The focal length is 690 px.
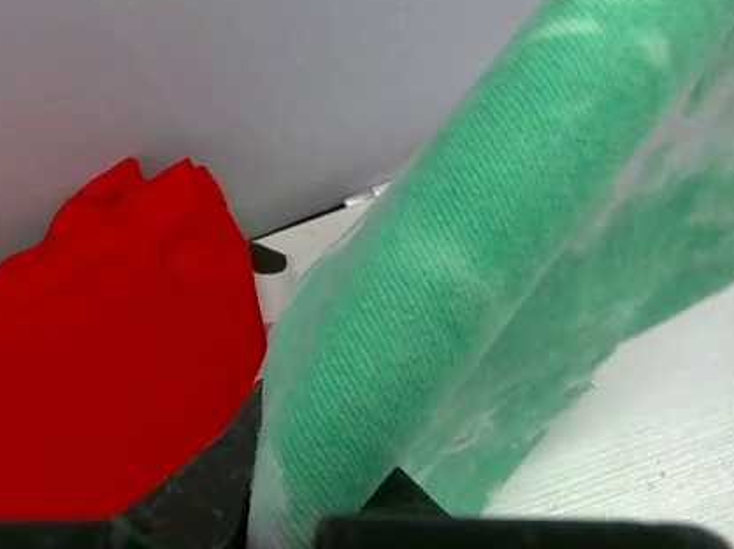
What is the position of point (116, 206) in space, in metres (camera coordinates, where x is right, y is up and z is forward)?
(-0.144, 0.039, 0.395)

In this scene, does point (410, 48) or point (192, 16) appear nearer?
point (192, 16)

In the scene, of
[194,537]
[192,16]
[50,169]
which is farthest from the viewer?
[50,169]

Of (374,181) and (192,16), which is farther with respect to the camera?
(374,181)

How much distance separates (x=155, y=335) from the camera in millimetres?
373

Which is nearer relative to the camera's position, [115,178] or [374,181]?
[115,178]

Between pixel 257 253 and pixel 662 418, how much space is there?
0.867 ft

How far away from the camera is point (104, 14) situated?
1.016 feet

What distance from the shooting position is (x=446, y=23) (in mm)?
380

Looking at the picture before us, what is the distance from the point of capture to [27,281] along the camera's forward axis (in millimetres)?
396

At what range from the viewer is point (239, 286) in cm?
38.2

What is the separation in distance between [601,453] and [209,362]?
9.04 inches

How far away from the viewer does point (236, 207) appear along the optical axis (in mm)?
468

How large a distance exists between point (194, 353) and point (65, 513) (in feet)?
0.352

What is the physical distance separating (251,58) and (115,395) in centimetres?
19.2

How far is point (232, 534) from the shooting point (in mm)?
72

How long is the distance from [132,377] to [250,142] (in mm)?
155

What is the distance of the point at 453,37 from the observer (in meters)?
0.391

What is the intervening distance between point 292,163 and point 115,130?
0.115 meters

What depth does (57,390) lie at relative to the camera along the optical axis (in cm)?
37.2

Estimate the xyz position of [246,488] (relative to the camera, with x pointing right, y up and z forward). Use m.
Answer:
(-0.016, -0.028, 0.088)

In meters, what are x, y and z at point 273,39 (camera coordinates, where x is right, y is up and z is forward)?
(-0.047, 0.117, 0.353)

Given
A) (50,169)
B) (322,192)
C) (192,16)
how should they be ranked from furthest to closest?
(322,192) → (50,169) → (192,16)
